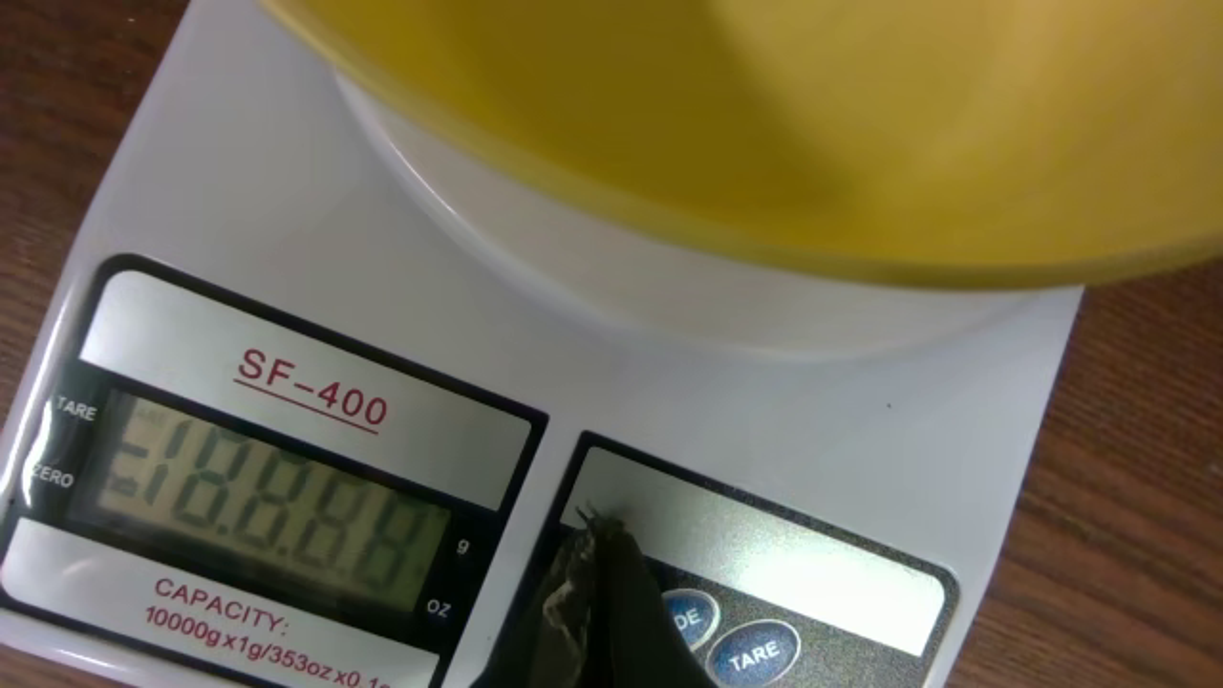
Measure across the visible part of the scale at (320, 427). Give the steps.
Actual size ≈ 15.1 cm
Edges: (54, 298), (971, 617)
Apparent size = √((971 - 54)² + (617 - 298)²) = 971 px
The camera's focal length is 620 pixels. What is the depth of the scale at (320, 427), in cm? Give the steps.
Distance from the camera = focal length × actual size / apparent size = 620 × 15.1 / 971 = 9.6 cm
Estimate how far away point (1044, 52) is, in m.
0.082
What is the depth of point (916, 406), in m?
0.101
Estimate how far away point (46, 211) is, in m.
0.109
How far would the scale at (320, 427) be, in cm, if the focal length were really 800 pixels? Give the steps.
Distance from the camera = focal length × actual size / apparent size = 800 × 15.1 / 971 = 12.4 cm
